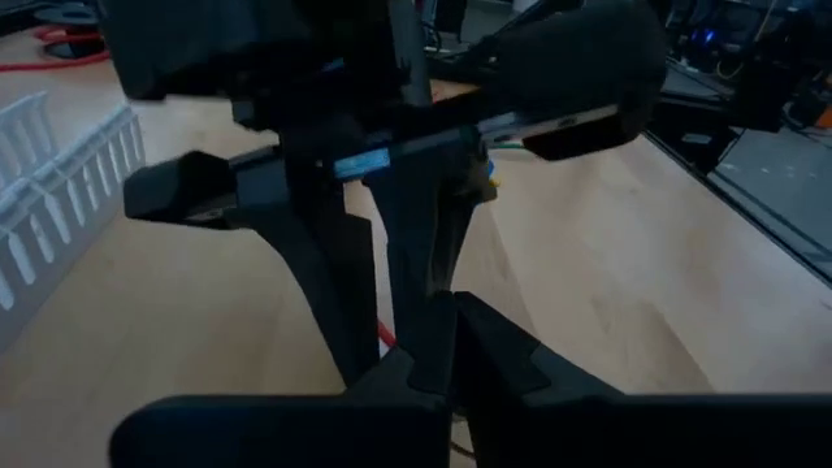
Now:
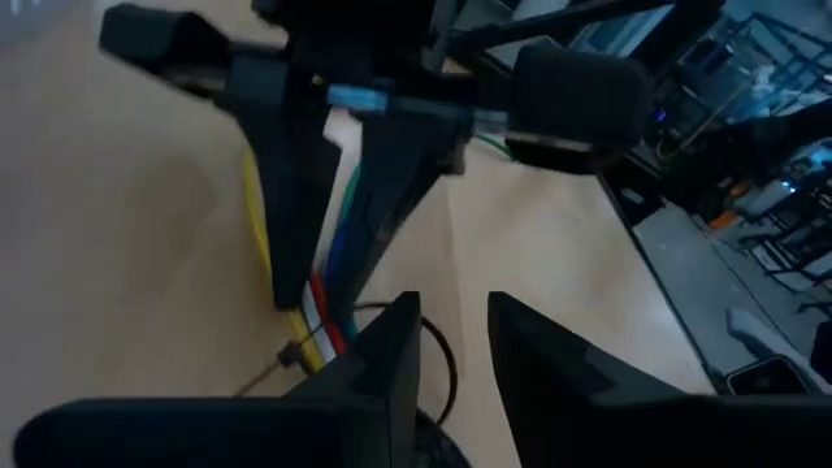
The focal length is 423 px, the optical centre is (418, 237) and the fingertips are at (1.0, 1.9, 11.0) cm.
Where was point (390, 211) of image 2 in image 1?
[431, 259]
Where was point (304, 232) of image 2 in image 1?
[356, 313]
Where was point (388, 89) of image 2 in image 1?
[387, 142]
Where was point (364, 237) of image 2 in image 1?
[417, 297]
